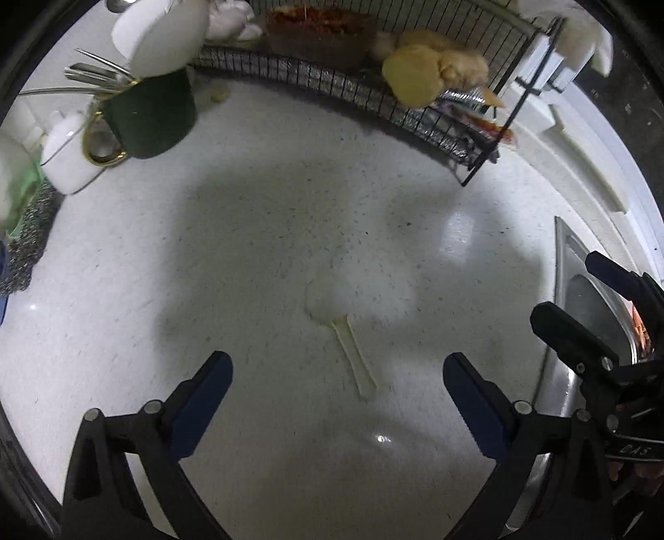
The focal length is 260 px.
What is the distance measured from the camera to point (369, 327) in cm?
14.7

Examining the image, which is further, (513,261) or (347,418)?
(513,261)

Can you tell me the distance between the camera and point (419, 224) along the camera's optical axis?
0.17 metres

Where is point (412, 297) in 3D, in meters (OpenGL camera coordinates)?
(0.050, -0.012, -0.156)

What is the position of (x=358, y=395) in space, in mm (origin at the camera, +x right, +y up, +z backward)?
(14, -67, -135)

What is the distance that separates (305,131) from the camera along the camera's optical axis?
187mm

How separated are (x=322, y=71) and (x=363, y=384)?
23.7 cm

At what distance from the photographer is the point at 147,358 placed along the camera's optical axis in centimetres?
12.3

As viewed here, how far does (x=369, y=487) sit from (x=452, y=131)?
0.26 m

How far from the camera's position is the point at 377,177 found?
0.593ft

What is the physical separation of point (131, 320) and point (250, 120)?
0.19 m

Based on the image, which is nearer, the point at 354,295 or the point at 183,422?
the point at 183,422

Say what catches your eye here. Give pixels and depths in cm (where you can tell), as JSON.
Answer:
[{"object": "white jar", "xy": [69, 162]}, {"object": "dark green mug", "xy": [152, 114], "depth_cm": 12.8}, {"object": "white speckled counter", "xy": [248, 249], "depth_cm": 15.2}, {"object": "small white plastic spoon", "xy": [338, 327], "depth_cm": 14.5}]

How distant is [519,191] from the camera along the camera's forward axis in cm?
20.8

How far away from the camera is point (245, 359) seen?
133 millimetres

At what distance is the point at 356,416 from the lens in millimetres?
131

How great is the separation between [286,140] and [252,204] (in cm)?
6.7

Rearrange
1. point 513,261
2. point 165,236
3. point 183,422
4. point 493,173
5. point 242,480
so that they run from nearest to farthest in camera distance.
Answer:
point 183,422
point 242,480
point 165,236
point 513,261
point 493,173
